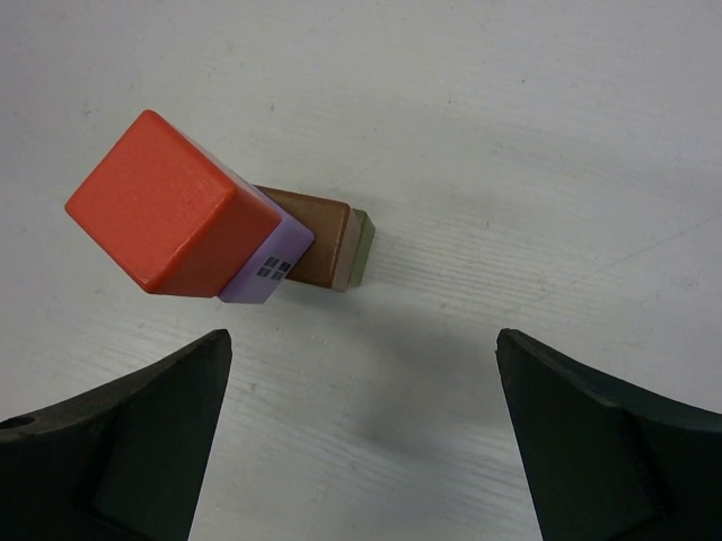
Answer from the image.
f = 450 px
The off-center distance of the orange-red block seen at 166,213 from the gripper centerline is 0.040 m to the left.
The arm's lateral step to align the jaws with the brown block seen at 324,265 is 0.014 m to the left.
Horizontally, the lilac block seen at 264,271 is offset from the gripper to the left.
